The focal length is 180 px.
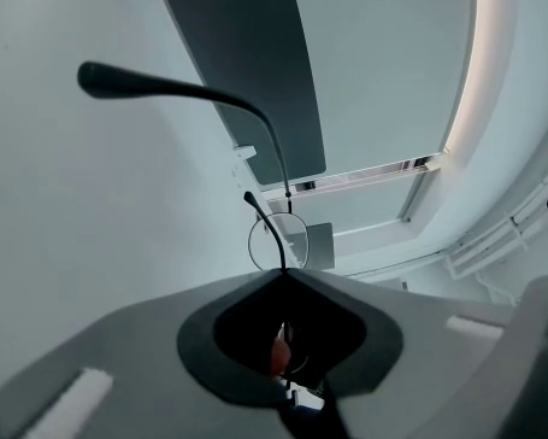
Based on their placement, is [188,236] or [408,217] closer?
[188,236]

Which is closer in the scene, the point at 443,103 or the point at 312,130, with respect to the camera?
the point at 312,130

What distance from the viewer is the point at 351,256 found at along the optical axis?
1659 millimetres

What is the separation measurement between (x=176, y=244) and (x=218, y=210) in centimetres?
14.5

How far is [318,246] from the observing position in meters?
1.066

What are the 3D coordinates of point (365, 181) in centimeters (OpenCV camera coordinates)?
(58.6, -23.0, 105.6)

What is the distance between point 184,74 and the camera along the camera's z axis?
0.283 meters

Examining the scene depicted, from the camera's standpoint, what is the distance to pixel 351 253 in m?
1.607

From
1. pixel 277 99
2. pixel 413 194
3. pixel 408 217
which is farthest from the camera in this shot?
pixel 408 217

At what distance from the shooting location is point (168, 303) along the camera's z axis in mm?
73

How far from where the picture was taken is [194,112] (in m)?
0.323

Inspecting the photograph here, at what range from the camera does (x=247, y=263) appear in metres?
0.503

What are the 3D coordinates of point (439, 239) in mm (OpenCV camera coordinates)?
(1741, 293, 1529)

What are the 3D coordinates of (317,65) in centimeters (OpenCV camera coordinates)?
(14.0, -51.1, 46.1)

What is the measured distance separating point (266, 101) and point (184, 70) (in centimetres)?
19.9

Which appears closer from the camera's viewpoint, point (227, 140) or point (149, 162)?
point (149, 162)

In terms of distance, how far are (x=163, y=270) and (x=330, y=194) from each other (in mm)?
1090

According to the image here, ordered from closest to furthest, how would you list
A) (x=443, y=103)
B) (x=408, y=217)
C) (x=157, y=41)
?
1. (x=157, y=41)
2. (x=443, y=103)
3. (x=408, y=217)

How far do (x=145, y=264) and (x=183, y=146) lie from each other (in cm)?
20.7

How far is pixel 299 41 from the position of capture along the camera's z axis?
25.2 cm

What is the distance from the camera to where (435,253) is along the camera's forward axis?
2.079m

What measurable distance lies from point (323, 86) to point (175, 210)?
0.624 m

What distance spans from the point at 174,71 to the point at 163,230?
11.53 inches
